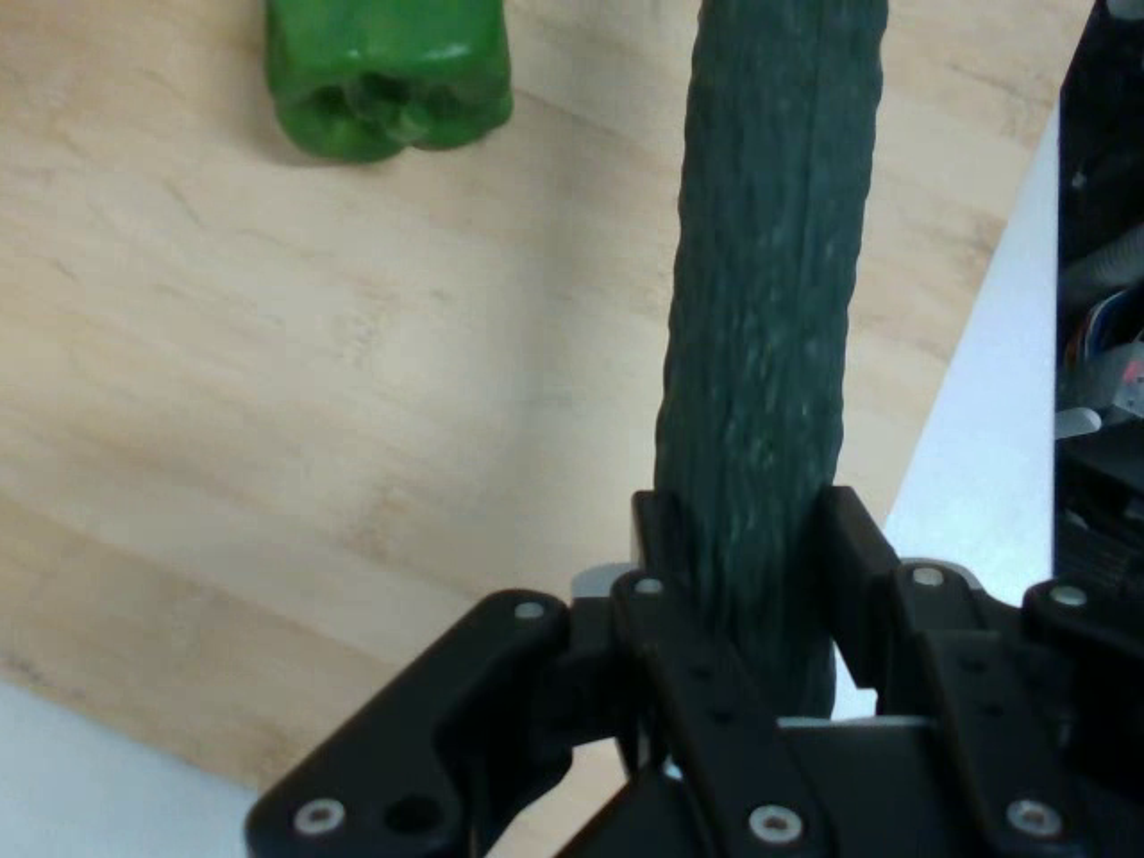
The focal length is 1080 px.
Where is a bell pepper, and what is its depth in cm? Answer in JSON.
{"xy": [385, 75], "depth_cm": 26.8}
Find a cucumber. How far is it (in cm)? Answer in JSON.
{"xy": [767, 324], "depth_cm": 18.9}
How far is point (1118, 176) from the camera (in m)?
0.735
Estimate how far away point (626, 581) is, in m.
0.151
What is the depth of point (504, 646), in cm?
13.6
